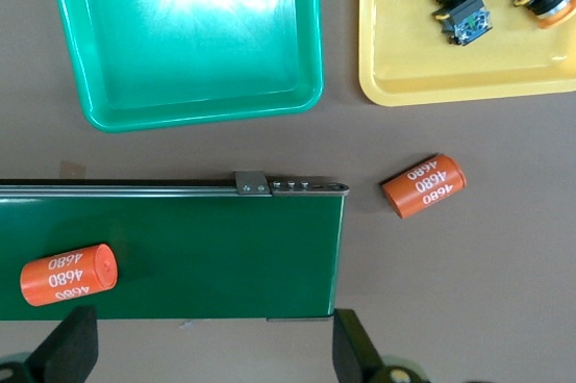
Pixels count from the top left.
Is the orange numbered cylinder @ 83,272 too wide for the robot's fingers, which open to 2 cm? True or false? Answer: true
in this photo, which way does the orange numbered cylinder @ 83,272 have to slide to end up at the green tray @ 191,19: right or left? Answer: right
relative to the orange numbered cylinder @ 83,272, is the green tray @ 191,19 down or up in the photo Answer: up
